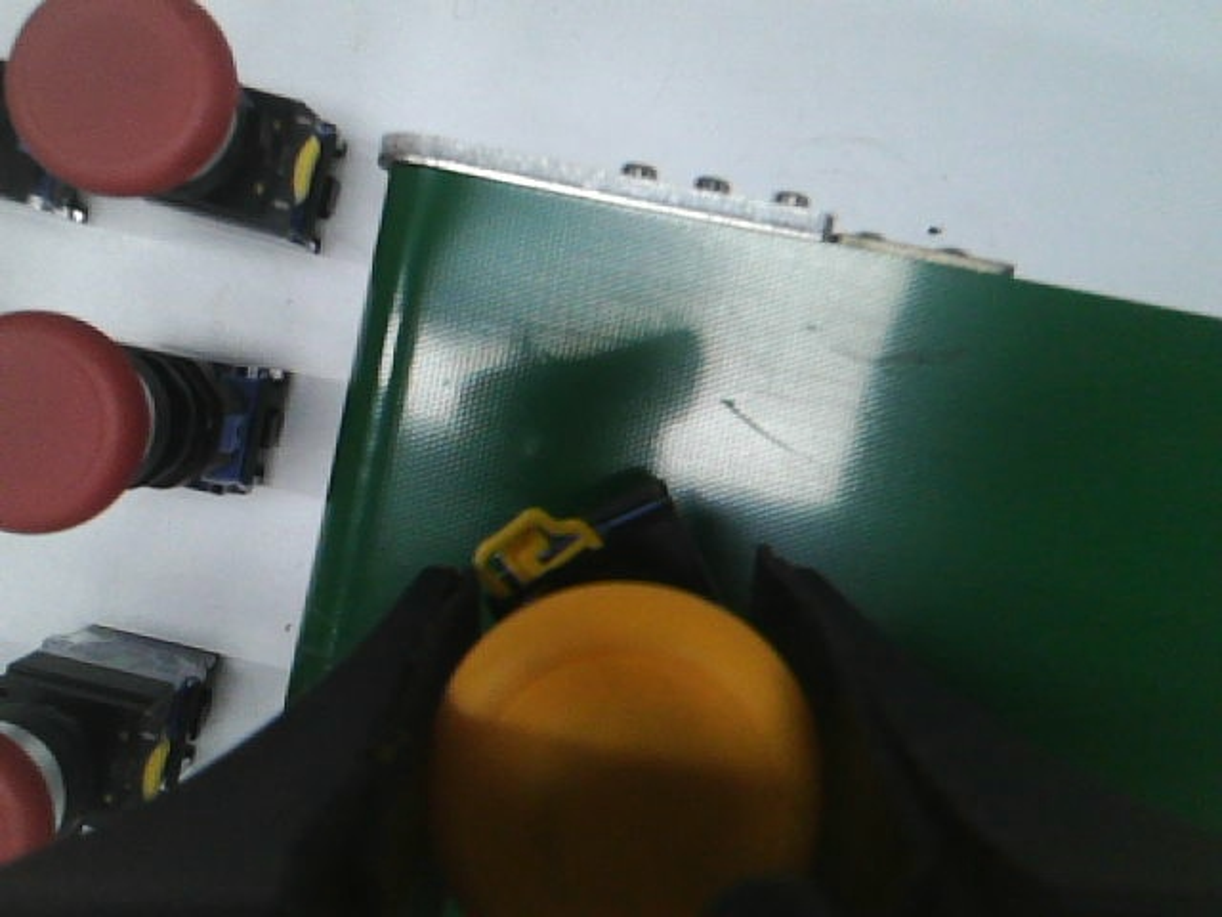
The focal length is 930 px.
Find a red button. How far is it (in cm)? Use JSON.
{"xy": [73, 405], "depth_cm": 15.5}
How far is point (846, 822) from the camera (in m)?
0.09
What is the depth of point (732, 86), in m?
0.23
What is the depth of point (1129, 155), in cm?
23.2
